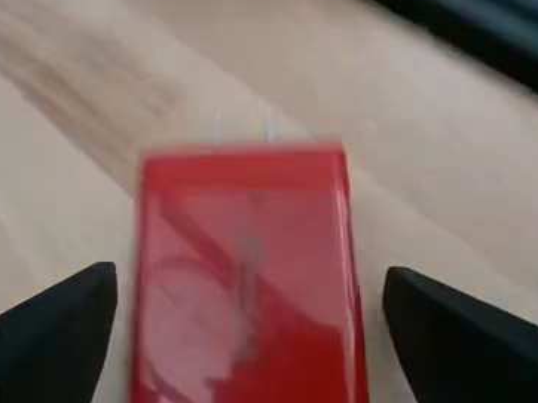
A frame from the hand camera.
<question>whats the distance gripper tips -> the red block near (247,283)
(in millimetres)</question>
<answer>18</answer>
